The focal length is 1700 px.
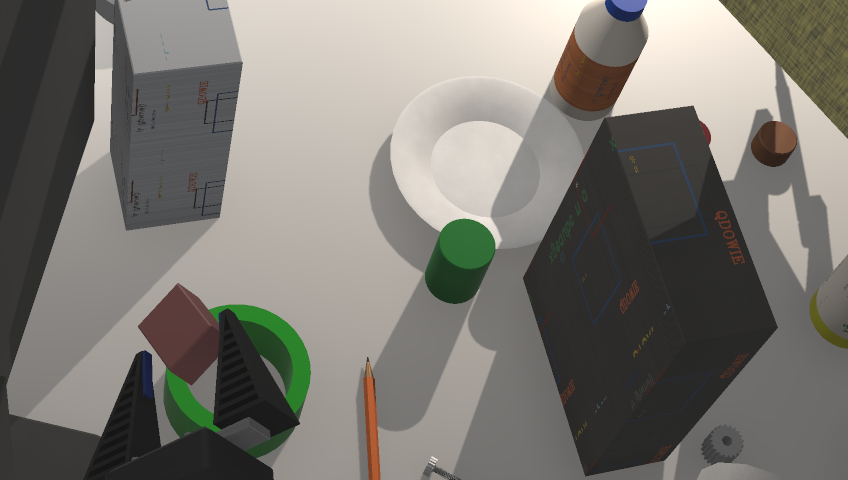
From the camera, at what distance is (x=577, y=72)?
135.0 centimetres

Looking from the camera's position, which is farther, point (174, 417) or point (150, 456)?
point (174, 417)

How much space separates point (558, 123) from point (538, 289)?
15.9cm

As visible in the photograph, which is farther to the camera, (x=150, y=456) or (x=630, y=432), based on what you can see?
(x=630, y=432)

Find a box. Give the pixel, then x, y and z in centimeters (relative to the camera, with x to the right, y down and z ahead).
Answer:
[645,290], at (14.2, 3.2, 108.9)

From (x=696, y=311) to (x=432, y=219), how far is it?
0.308 m

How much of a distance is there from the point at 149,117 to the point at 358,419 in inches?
10.69

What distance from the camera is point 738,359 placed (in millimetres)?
1097

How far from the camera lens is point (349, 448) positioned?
4.025 feet

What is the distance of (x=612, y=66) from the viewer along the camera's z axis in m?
1.327

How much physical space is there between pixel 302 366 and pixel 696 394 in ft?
0.904

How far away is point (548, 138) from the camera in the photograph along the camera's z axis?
1.370 meters

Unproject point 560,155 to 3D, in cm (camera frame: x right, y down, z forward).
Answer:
(11.0, -6.8, 136.3)

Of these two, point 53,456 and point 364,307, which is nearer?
point 53,456

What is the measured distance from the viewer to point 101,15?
1356 millimetres

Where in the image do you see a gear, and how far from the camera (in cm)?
[722, 445], 125.6 cm

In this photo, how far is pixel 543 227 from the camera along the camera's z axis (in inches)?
52.17

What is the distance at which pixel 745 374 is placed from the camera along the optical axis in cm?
131.3

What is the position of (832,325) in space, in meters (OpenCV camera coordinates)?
(0.318, 0.067, 1.323)
